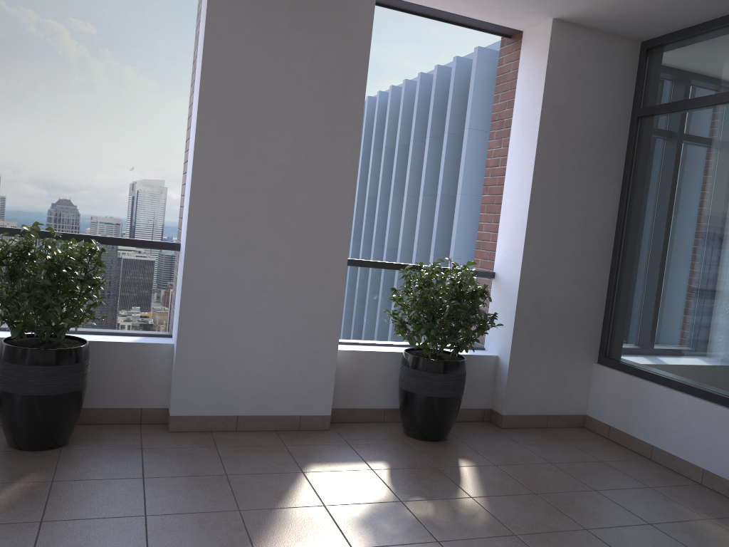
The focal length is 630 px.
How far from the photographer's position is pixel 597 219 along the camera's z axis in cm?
466

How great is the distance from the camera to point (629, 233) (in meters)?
4.63

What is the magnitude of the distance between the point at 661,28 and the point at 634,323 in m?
2.05

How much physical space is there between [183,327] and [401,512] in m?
1.64

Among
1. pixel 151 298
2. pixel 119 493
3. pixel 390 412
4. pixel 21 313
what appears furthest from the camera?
pixel 390 412

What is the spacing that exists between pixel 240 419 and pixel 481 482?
1484 mm

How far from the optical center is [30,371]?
313 centimetres

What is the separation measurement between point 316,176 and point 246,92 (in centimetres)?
64

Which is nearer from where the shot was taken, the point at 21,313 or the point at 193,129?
the point at 21,313

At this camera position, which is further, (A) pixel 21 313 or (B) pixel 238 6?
(B) pixel 238 6

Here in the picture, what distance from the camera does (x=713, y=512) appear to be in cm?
342

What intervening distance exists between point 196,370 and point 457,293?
5.42 feet

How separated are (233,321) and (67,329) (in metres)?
0.90

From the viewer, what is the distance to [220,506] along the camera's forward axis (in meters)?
2.86

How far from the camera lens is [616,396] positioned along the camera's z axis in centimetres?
454

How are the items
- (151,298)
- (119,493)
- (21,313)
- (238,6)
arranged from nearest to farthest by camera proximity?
(119,493) < (21,313) < (238,6) < (151,298)

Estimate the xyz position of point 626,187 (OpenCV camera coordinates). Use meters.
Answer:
(1.93, -0.63, 4.65)

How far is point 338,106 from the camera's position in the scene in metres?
3.89

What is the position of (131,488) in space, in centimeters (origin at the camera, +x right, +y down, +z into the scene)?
(-109, 100, 294)

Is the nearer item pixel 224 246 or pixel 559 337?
pixel 224 246

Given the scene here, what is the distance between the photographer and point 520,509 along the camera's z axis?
318 cm

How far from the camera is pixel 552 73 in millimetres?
4397

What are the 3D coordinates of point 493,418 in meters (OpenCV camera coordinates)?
(0.95, 1.07, 4.65)
